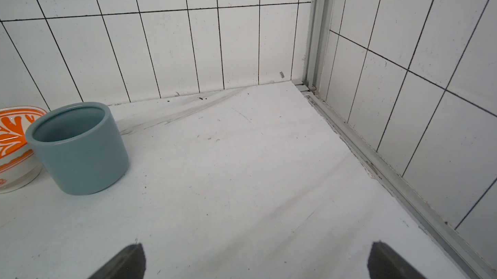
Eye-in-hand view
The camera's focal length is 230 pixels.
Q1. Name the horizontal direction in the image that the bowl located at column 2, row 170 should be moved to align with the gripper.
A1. right

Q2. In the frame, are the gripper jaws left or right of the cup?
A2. right

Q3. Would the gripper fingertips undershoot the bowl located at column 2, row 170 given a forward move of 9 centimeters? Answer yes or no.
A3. yes

